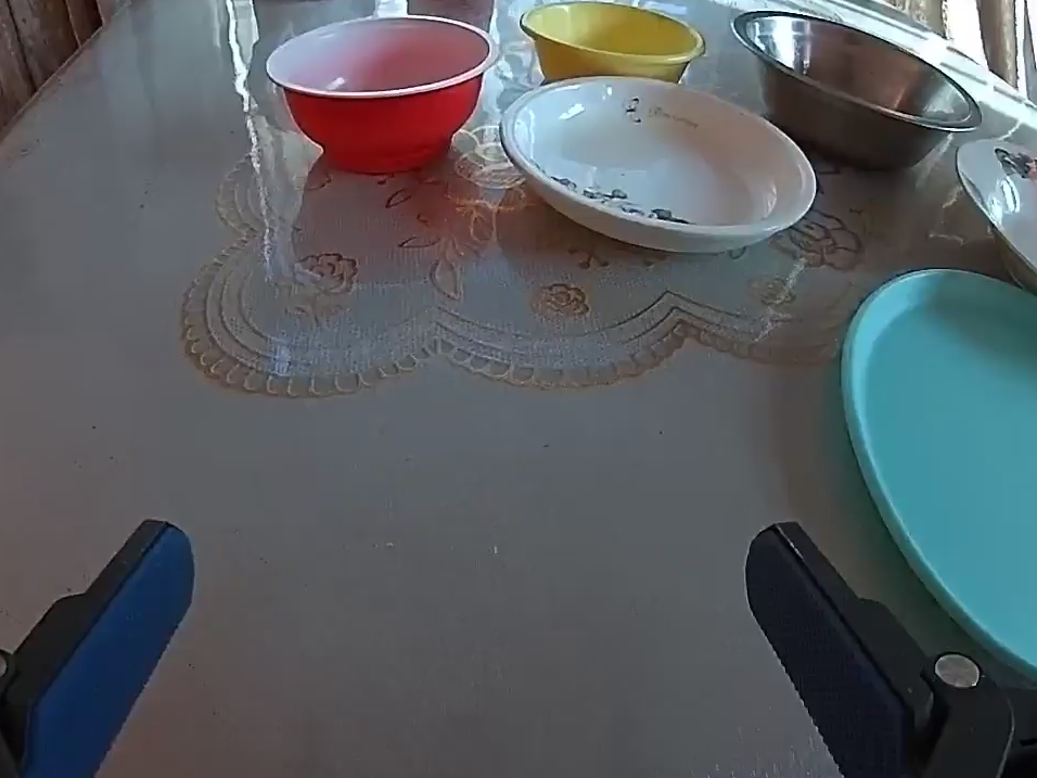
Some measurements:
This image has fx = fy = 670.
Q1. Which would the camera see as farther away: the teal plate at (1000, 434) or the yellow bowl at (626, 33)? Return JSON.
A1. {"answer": "yellow bowl"}

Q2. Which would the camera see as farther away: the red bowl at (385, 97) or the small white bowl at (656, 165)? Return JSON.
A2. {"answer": "small white bowl"}

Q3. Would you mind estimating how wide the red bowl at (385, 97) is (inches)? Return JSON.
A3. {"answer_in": 3.4}

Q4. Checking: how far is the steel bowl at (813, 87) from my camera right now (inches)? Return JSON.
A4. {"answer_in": 11.8}

